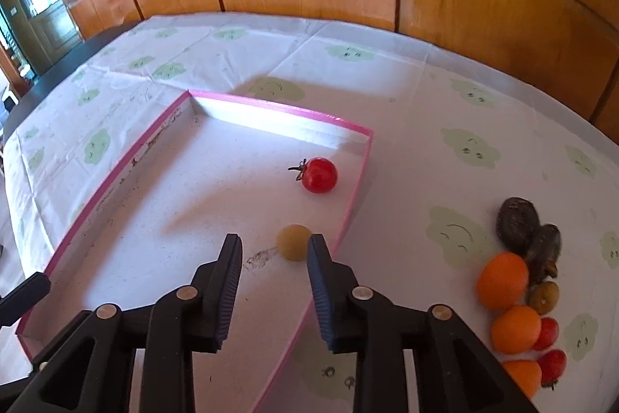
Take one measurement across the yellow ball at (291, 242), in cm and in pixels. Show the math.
Physical size ≈ 2.5 cm
Endpoints: (288, 261), (296, 224)
Size in pixels = √((296 − 288)² + (261 − 224)²) = 38 px
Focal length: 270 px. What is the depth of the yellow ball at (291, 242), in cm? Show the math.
Depth = focal length × physical size / size in pixels = 270 × 2.5 / 38 = 17.8 cm
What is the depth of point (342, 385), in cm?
11.8
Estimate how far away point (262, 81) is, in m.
0.30
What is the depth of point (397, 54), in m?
0.30
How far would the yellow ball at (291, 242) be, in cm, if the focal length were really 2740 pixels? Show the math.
Depth = focal length × physical size / size in pixels = 2740 × 2.5 / 38 = 180.3 cm
